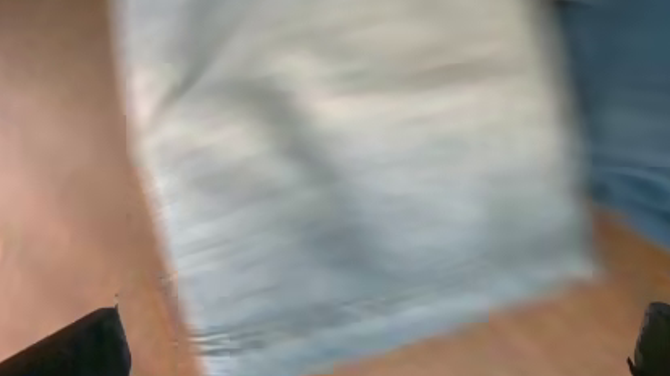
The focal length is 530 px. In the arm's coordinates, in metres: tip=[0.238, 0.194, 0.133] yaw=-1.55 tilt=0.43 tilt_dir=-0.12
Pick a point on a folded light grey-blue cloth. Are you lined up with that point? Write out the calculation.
Folded light grey-blue cloth: pixel (337, 99)
Spot straight below the gripper: (367, 232)
Gap right in the picture ≈ -0.011 m
Gap up in the picture ≈ 0.048 m
Picture right, in the arm's axes = (cos(yaw), sin(yaw)) = (cos(-1.55), sin(-1.55)) = (0.021, -1.000)
Picture up, in the arm's axes = (-sin(yaw), cos(yaw)) = (1.000, 0.021)
Move = gap right × picture right + gap up × picture up = -0.011 × (0.021, -1.000) + 0.048 × (1.000, 0.021) = (0.048, 0.012) m
Goal = tip + move = (0.238, 0.194) + (0.048, 0.012) = (0.286, 0.206) m
Length of the move = √(0.048² + 0.012²) = 0.049 m
Lined up (within 0.02 m)? 0.049 ≥ 0.02, so no
